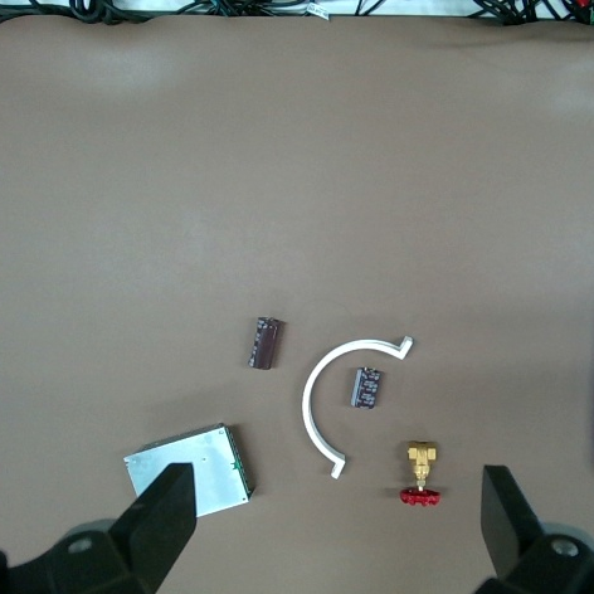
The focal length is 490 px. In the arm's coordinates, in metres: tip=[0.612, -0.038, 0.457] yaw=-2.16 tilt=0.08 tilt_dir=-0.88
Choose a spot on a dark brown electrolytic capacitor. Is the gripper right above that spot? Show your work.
Dark brown electrolytic capacitor: at (268, 326)
Going straight down, the gripper lands at: (354, 352)
Error right in the image ≈ -0.103 m
Error up in the image ≈ 0.035 m
Image right, in the arm's axes = (cos(yaw), sin(yaw)) = (cos(-2.16), sin(-2.16)) = (-0.556, -0.831)
Image up, in the arm's axes = (-sin(yaw), cos(yaw)) = (0.831, -0.556)
Move = error right × image right + error up × image up = -0.103 × (-0.556, -0.831) + 0.035 × (0.831, -0.556) = (0.086, 0.066) m
New position = tip + move = (0.612, -0.038) + (0.086, 0.066) = (0.698, 0.028) m
Length of the move = √(0.086² + 0.066²) = 0.108 m
Lined up (within 0.02 m)? 0.108 ≥ 0.02, so no
